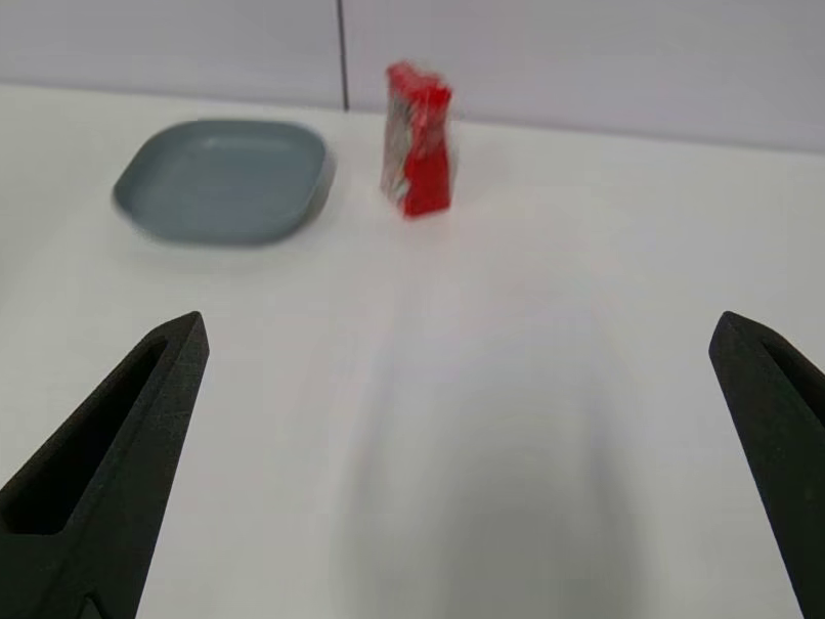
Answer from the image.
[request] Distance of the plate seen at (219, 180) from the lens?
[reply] About 0.481 m.
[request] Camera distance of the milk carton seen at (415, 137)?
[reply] About 0.397 m.
